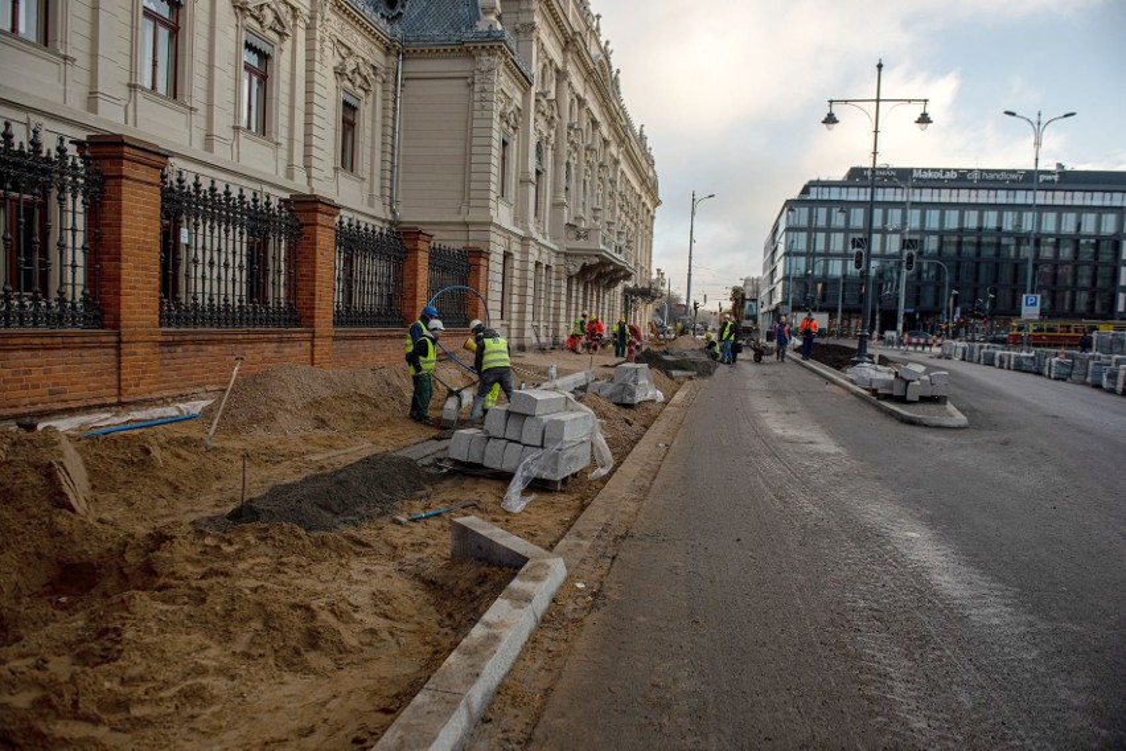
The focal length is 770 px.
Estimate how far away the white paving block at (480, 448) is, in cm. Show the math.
Endpoints: (483, 432), (472, 464)
Real size ≈ 35.1 cm
Size in the image = √((483 − 472)² + (464 − 432)²) = 34 px
Distance = focal length × real size ÷ size in the image = 770 × 35.1 ÷ 34 = 794.9 cm
